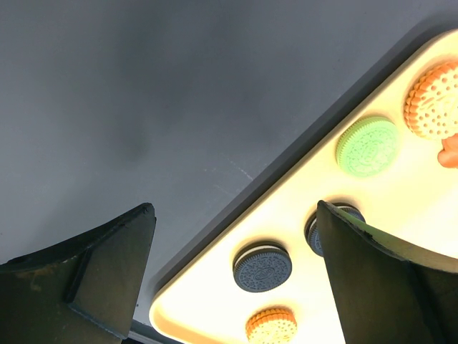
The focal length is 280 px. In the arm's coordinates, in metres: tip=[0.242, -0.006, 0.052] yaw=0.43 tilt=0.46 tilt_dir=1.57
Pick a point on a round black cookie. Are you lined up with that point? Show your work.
Round black cookie: pixel (262, 266)
Going straight down, the gripper lands at: (222, 174)
Offset right in the image: about 0.026 m
Offset up in the image: about -0.073 m
Image right, in the arm's axes = (cos(yaw), sin(yaw)) = (cos(0.43), sin(0.43)) = (0.909, 0.417)
Image up, in the arm's axes = (-sin(yaw), cos(yaw)) = (-0.417, 0.909)
Move = offset right * image right + offset up * image up = 0.026 * (0.909, 0.417) + (-0.073) * (-0.417, 0.909) = (0.054, -0.056) m
New position = tip + move = (0.242, -0.006) + (0.054, -0.056) = (0.296, -0.062) m
Length of the move = sqrt(0.054^2 + (-0.056)^2) = 0.078 m
Lined up (within 0.02 m)? 0.078 >= 0.02, so no
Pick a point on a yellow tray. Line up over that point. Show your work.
Yellow tray: pixel (408, 201)
Going straight down, the gripper lands at: (222, 174)
Offset right in the image: about 0.147 m
Offset up in the image: about -0.037 m
Image right, in the arm's axes = (cos(yaw), sin(yaw)) = (cos(0.43), sin(0.43)) = (0.909, 0.417)
Image up, in the arm's axes = (-sin(yaw), cos(yaw)) = (-0.417, 0.909)
Move = offset right * image right + offset up * image up = 0.147 * (0.909, 0.417) + (-0.037) * (-0.417, 0.909) = (0.149, 0.028) m
New position = tip + move = (0.242, -0.006) + (0.149, 0.028) = (0.391, 0.022) m
Length of the move = sqrt(0.149^2 + 0.028^2) = 0.152 m
Lined up before moving (within 0.02 m)? 0.152 >= 0.02, so no
